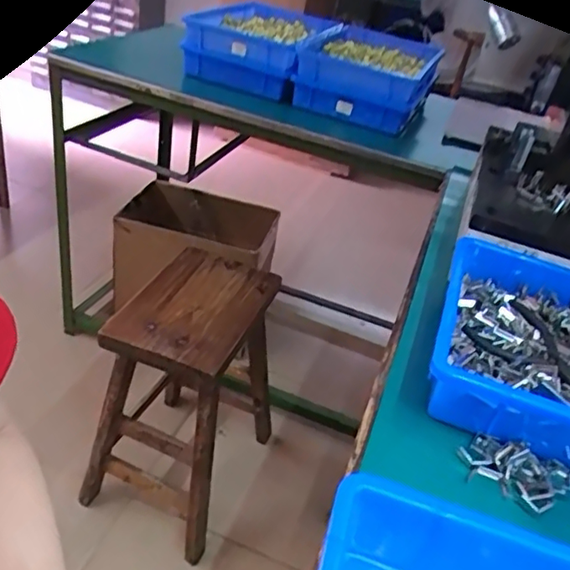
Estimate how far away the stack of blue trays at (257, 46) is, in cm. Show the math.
Opposite edges: (184, 70), (334, 22)
Physical size ≈ 33.9 cm
Size in the image = √((334 - 184)² + (70 - 22)²) = 157 px
Focal length ≈ 590 px
Distance = focal length × physical size / size in the image = 590 × 33.9 / 157 = 127.4 cm
